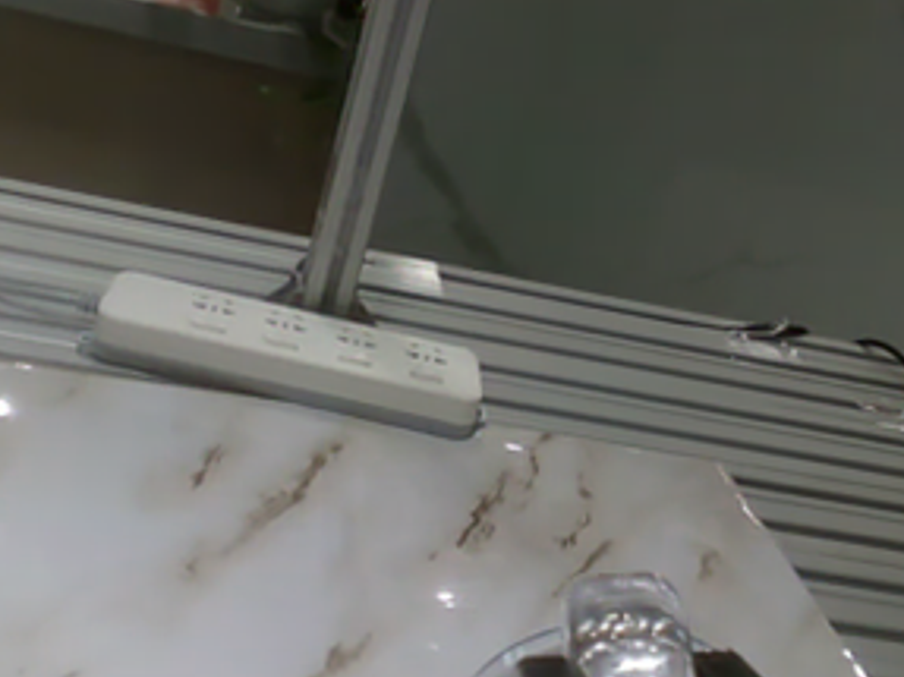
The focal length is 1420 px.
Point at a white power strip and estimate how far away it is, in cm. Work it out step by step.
Pixel: (234, 341)
Opposite edges: (99, 312), (481, 394)
Span in pixels = √((481 - 99)² + (394 - 312)²) = 391 px
Real span ≈ 22.0 cm
Depth = focal length · real span / span in pixels = 1420 · 22.0 / 391 = 79.9 cm
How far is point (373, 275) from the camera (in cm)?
99.6
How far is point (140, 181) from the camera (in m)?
2.227
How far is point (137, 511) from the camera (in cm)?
67.1
